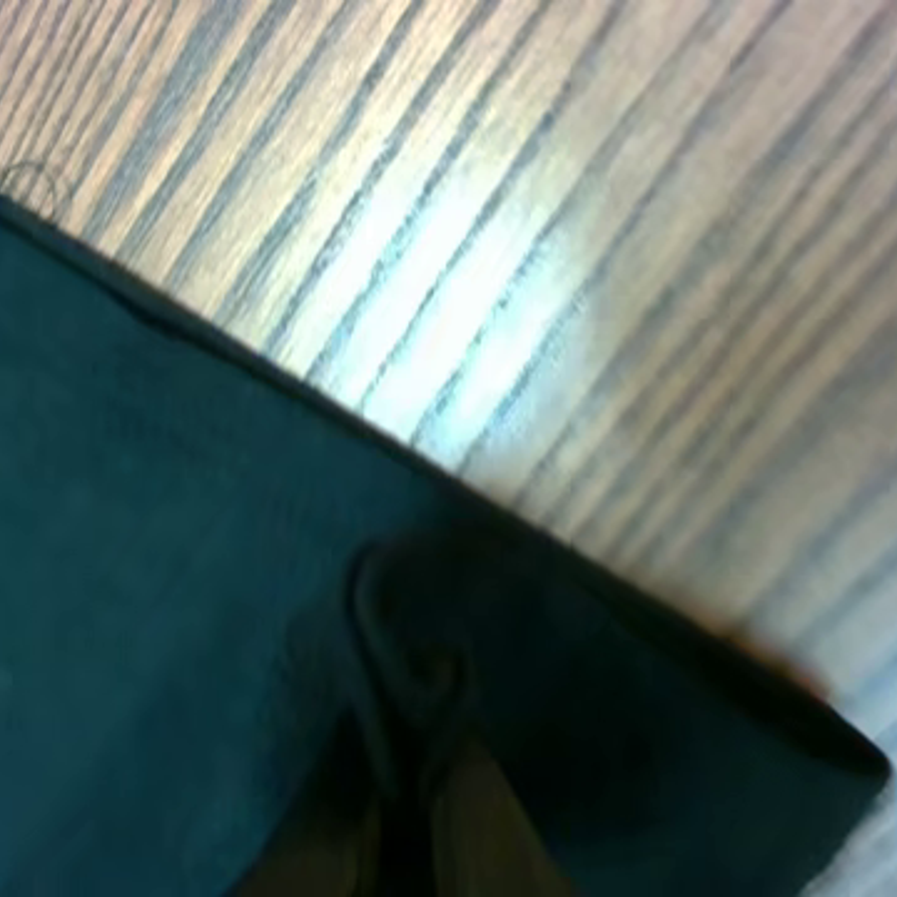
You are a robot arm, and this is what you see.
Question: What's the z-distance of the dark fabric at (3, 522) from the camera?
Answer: 6.1 inches

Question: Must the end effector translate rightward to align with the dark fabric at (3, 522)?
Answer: no

